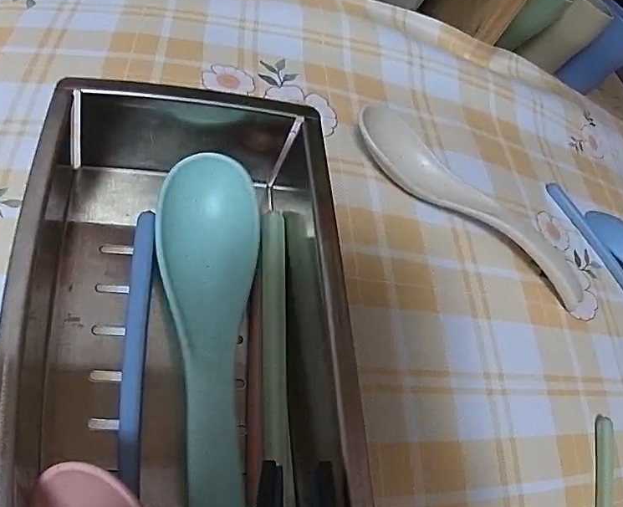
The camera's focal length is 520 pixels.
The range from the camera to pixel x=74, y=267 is 167 millimetres.
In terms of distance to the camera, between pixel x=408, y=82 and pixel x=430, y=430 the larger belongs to pixel x=408, y=82.
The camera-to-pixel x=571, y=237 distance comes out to 288 millimetres.
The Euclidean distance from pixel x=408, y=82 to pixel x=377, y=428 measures 214 millimetres.
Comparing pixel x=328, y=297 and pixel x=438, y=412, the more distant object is pixel x=438, y=412.
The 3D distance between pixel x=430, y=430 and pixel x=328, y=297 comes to 74 millimetres.
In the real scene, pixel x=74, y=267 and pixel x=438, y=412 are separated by 146 millimetres, point to point.
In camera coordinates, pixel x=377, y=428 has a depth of 176 millimetres.
